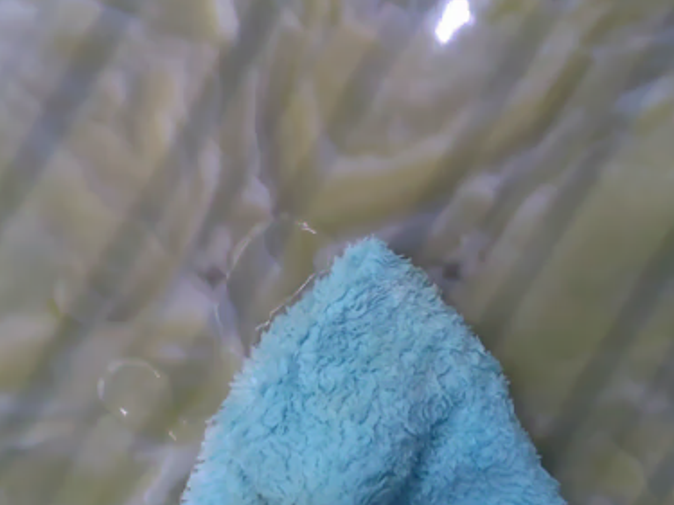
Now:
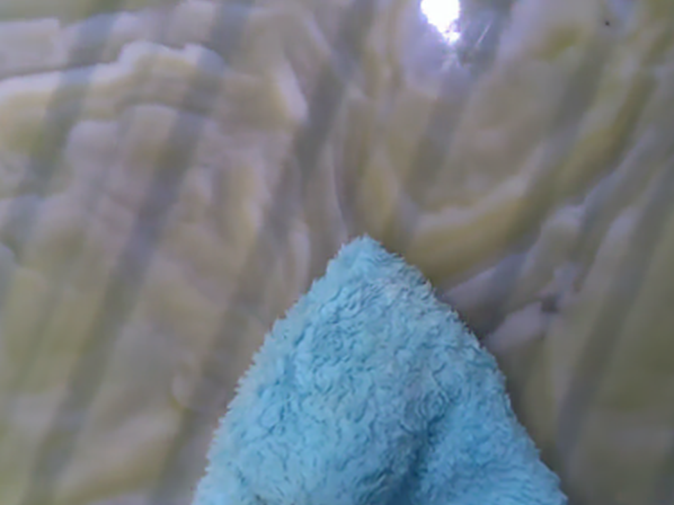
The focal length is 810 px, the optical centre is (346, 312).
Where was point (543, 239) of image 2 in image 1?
[456, 203]
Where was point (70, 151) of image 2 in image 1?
out of view
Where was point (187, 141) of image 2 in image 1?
[109, 39]
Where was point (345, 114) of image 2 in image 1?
[277, 41]
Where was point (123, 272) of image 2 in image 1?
[21, 163]
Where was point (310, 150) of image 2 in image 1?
[234, 71]
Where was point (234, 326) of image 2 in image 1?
[128, 238]
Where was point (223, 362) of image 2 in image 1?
[111, 273]
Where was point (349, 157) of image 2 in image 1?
[274, 85]
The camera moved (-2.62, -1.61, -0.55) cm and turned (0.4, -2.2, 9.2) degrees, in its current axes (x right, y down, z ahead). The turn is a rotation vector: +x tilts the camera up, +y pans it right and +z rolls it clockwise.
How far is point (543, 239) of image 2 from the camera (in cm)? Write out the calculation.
Match in image 1: (456, 203)
Lens distortion: small
Without the rotation = (456, 203) rotated by (-0.4, 2.2, -9.2) degrees = (469, 189)
Shift in x = 469 - 543 = -74 px
Pixels from centre = 469 - 346 = 123 px
Depth = (focal length × move right - pixels from centre × move ahead) / shift = (810 × (-2.62) - 123 × (-0.55)) / (-74) = (-2122.2 - (-67.65)) / (-74) = -2054.55 / (-74) = 27.8 cm
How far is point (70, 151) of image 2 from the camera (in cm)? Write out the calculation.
Match in image 1: out of view, so can't triangulate
Depth ≈ 27.1 cm
